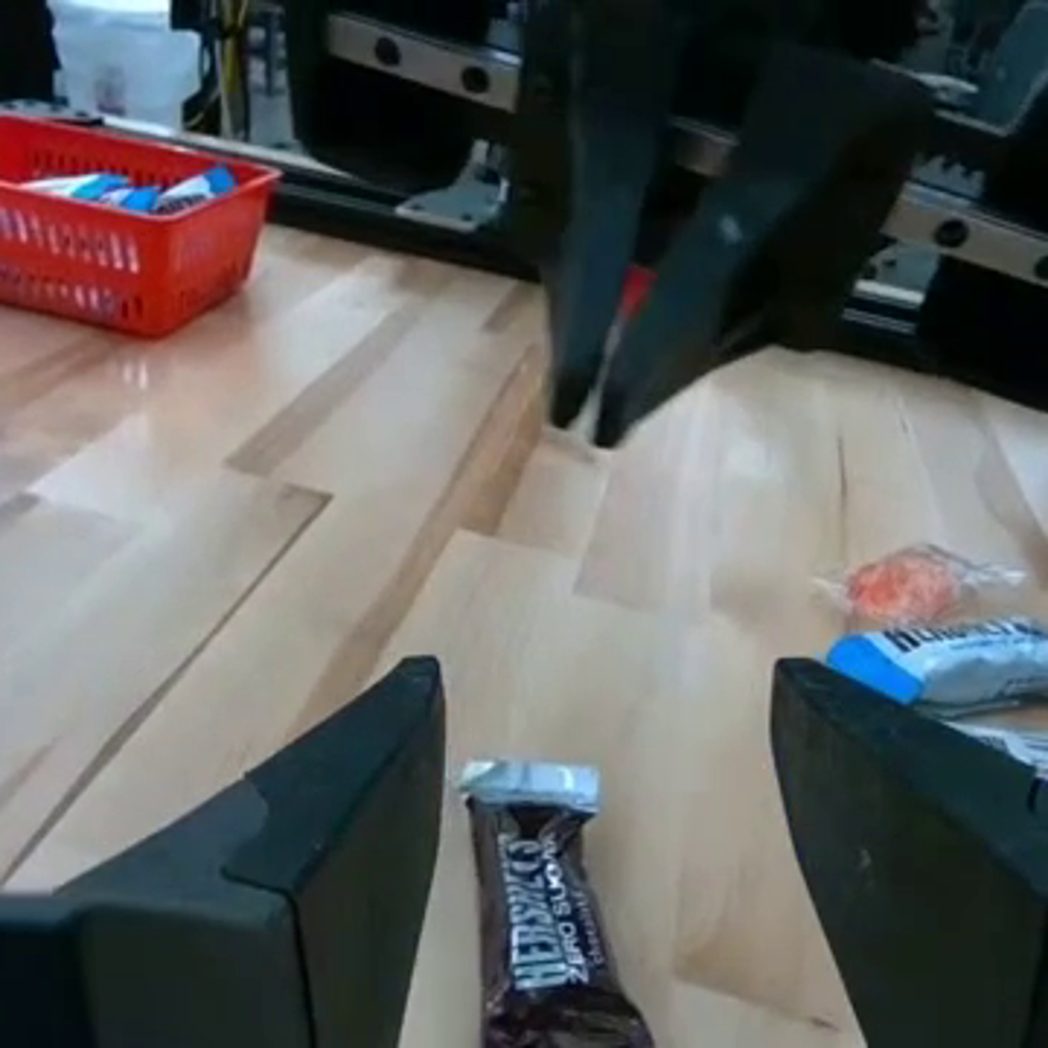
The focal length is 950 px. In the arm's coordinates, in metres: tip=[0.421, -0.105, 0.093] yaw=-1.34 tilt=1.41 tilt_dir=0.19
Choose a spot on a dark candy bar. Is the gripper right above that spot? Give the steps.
Dark candy bar: at (540, 909)
Going straight down, the gripper lands: below the picture
Offset right in the picture ≈ 0.010 m
Offset up in the picture ≈ 0.040 m
Picture right, in the arm's axes = (cos(yaw), sin(yaw)) = (cos(-1.34), sin(-1.34)) = (0.229, -0.973)
Picture up, in the arm's axes = (-sin(yaw), cos(yaw)) = (0.973, 0.229)
Move = offset right · picture right + offset up · picture up = 0.010 · (0.229, -0.973) + 0.040 · (0.973, 0.229) = (0.041, -0.001) m
New position = tip + move = (0.421, -0.105) + (0.041, -0.001) = (0.462, -0.106) m
Distance to move = √(0.041² + (-0.001)²) = 0.041 m
Lined up (within 0.02 m)? 0.041 ≥ 0.02, so no
